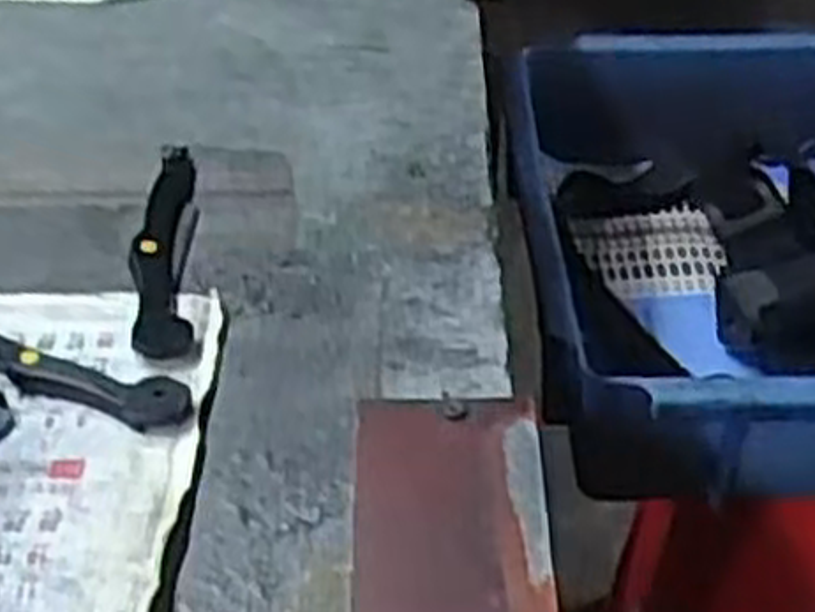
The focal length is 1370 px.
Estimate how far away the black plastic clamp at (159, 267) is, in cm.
43.5
